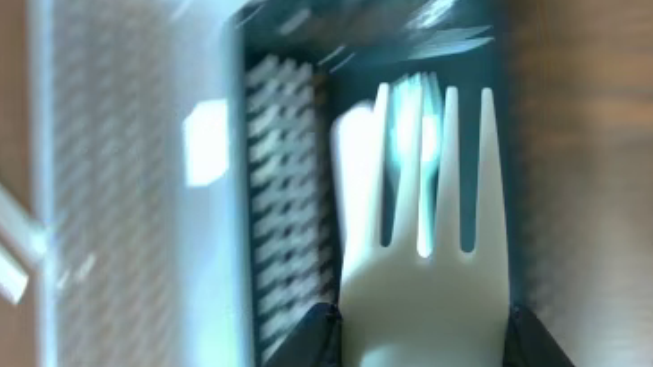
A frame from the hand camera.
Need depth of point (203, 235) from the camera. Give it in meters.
0.394 m
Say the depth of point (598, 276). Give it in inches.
11.2 in
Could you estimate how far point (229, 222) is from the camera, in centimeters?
38.3 cm
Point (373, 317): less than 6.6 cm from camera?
No
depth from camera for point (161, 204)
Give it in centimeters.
39.0 cm
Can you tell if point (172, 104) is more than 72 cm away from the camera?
No
